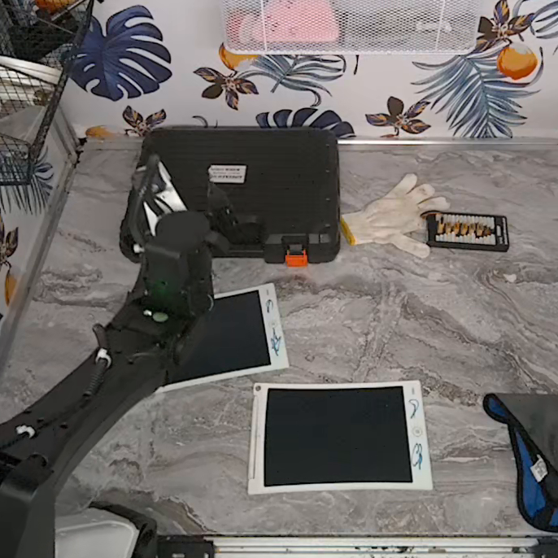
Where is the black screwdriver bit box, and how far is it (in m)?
(490, 233), 1.084 m
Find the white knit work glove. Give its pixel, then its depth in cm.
(397, 217), 112.1 cm
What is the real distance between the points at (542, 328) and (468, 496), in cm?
29.7
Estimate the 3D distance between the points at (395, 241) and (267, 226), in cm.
23.4
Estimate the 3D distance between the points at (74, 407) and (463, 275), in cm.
70.5
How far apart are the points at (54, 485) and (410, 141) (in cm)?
95.7
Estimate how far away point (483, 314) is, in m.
0.998
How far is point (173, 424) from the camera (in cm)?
88.5
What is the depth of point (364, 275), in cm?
104.7
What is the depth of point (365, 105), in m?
1.223
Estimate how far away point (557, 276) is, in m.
1.048
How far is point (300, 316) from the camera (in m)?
0.996
